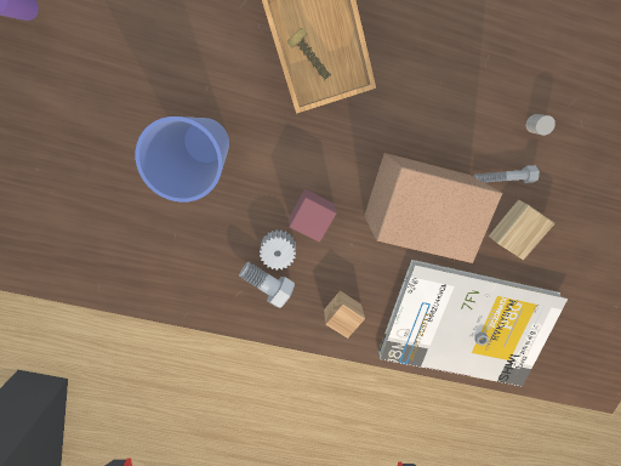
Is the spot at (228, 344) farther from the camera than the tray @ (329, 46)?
Yes

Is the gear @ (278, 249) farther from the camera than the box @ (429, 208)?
Yes

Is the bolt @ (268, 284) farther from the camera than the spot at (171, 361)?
No

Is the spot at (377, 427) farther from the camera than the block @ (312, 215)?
Yes

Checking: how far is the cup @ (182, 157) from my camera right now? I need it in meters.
About 0.395 meters

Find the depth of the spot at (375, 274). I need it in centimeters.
About 47.0 centimeters

